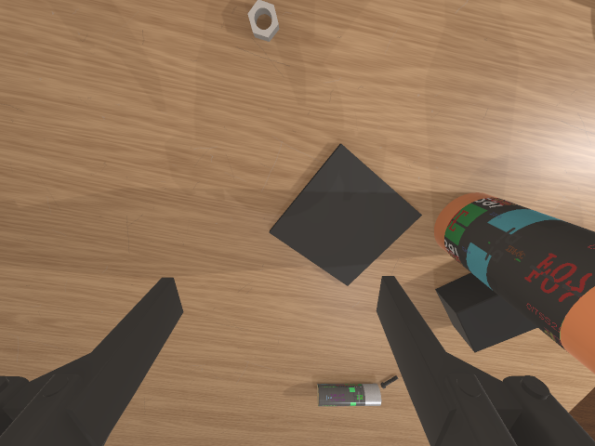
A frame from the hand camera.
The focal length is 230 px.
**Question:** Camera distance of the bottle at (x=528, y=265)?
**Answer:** roughly 123 mm

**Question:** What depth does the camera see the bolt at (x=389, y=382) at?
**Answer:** roughly 272 mm

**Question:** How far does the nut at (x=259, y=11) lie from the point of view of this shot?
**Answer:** roughly 140 mm

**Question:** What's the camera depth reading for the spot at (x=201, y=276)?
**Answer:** roughly 216 mm

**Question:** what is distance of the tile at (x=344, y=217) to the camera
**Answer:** roughly 192 mm

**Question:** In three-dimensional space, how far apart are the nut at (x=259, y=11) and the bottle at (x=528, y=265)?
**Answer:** roughly 207 mm

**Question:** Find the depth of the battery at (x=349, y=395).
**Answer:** roughly 261 mm

